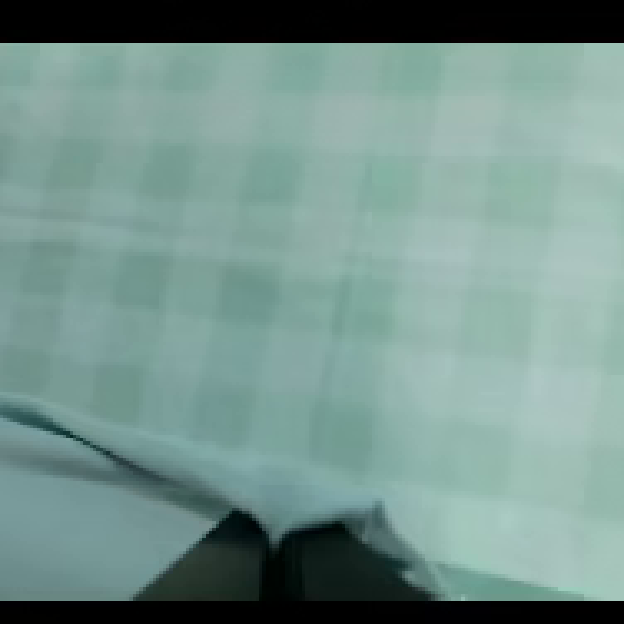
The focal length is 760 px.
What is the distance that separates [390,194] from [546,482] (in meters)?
0.20

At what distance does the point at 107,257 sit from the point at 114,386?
92mm

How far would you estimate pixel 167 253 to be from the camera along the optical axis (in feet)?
1.69

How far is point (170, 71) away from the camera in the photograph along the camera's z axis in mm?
552

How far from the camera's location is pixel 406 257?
0.48 meters

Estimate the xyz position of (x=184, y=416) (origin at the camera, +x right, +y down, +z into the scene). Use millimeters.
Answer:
(-82, 67, 484)

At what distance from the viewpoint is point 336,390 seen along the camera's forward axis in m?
0.47

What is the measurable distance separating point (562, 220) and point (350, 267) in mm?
127

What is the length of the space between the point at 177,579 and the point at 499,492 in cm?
33.0

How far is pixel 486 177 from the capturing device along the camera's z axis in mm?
475

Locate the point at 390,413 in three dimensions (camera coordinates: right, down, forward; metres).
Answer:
(0.047, 0.061, 0.456)

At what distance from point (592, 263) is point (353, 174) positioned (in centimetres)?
15.5

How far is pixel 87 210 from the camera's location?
53.5 cm

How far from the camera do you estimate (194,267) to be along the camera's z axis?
0.51 metres

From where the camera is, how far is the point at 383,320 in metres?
0.47

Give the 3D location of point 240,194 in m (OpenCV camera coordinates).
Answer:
(-0.048, -0.079, 0.512)

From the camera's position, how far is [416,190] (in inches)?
19.04

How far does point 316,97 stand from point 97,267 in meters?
0.19
